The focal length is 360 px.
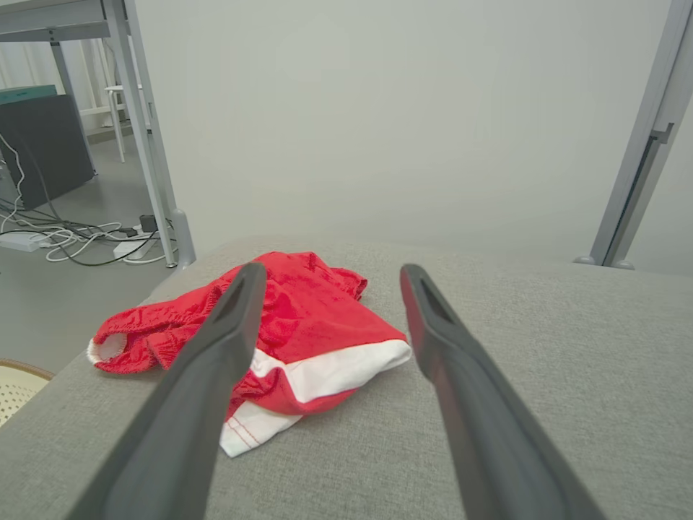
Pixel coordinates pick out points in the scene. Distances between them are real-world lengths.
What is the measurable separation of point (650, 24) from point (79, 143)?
7.481 ft

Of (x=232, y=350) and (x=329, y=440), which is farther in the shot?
(x=329, y=440)

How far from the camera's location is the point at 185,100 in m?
0.78

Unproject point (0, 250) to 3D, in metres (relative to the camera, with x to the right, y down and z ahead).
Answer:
(-1.299, -0.033, 1.266)

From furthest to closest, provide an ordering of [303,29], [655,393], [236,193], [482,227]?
[236,193] > [482,227] > [303,29] > [655,393]

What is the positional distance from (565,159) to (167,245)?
108.4 cm

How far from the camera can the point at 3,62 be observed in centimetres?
216.6

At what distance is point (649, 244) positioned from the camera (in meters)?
0.65

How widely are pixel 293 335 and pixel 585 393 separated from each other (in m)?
0.22

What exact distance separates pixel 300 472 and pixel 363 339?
9.1cm

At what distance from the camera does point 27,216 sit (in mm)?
1494

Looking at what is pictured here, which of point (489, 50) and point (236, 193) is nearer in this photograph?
point (489, 50)

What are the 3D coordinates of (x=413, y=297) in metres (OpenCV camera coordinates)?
(0.017, 0.010, 0.090)

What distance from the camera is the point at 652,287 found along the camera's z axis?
0.38 m

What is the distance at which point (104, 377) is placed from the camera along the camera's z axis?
0.28 meters

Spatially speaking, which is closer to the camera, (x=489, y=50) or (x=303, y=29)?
(x=489, y=50)

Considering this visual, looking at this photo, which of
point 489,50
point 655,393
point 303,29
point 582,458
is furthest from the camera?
point 303,29

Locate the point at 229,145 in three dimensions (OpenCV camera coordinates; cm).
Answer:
(-26.9, -26.3, 80.2)

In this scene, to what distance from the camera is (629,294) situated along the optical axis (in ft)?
1.21

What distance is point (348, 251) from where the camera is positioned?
47.1cm

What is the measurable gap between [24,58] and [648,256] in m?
3.53

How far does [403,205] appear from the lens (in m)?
0.75

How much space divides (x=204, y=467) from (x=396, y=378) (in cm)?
22.1
